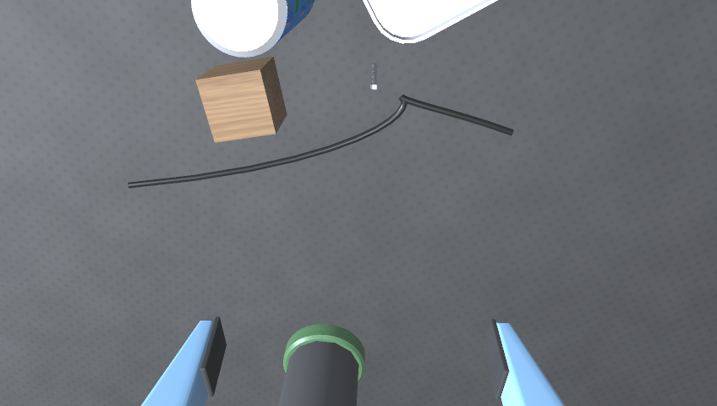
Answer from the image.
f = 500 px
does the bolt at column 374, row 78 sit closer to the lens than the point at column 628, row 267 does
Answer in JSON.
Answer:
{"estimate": true}
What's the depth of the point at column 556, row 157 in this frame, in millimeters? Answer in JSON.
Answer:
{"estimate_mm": 442}
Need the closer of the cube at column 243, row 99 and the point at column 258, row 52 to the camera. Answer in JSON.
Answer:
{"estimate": "point at column 258, row 52"}
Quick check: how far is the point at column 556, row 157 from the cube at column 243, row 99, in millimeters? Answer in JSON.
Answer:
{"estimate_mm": 274}
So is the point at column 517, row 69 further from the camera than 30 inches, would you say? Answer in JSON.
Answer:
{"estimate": false}
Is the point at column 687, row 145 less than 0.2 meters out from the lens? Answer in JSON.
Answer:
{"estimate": false}
